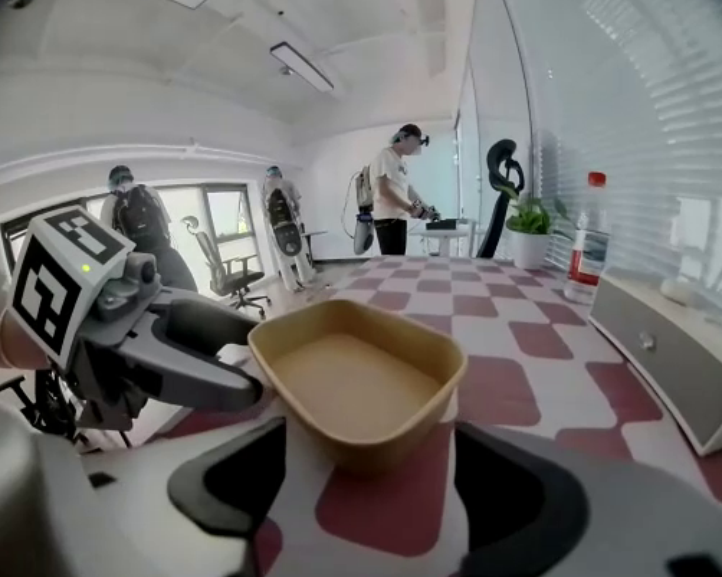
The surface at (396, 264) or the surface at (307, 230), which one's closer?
the surface at (396, 264)

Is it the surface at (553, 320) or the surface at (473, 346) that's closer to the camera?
the surface at (473, 346)

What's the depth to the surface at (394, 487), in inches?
3.5 in

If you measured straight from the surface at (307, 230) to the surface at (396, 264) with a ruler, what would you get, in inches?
168.0 in

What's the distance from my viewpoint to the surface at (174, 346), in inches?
4.5 in

